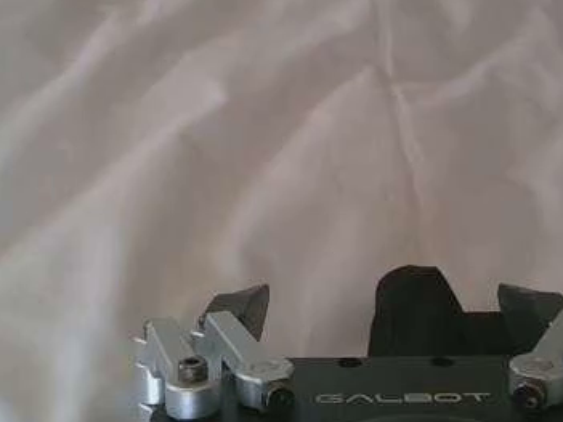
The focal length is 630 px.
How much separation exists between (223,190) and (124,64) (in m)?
0.127

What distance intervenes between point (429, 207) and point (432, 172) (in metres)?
0.035

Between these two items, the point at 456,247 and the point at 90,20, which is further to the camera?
the point at 90,20

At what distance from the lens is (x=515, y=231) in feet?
1.120

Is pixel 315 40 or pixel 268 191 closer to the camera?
pixel 268 191

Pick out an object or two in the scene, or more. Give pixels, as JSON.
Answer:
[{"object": "black fabric", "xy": [417, 304]}]

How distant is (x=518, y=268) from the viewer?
0.316m

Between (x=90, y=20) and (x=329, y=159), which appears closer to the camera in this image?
(x=329, y=159)

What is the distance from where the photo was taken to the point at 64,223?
0.270 m

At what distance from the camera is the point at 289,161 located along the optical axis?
336 mm

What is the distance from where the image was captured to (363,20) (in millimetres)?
533

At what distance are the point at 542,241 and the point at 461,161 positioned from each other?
0.070m

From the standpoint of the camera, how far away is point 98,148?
32.0 cm

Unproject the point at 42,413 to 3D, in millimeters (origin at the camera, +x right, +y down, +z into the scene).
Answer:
(-66, 56, 190)

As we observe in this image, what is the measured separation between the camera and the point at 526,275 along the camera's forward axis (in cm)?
31.3

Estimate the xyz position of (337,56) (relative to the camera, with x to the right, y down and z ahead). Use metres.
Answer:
(0.042, -0.114, 0.461)

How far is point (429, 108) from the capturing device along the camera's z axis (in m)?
0.427

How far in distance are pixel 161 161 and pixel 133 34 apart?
0.475 ft
